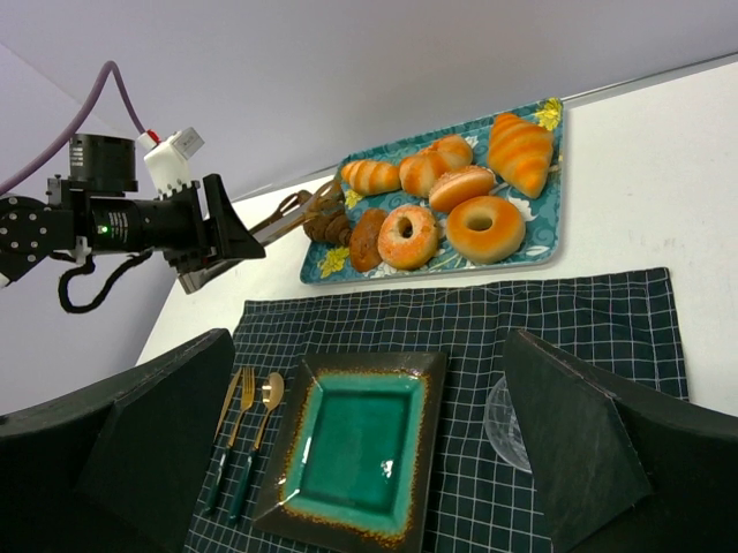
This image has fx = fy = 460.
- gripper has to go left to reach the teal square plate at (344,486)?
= Yes
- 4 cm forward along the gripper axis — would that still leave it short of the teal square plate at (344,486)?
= Yes
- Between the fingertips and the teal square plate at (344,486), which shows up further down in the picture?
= The teal square plate at (344,486)
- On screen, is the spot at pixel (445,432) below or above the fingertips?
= Below
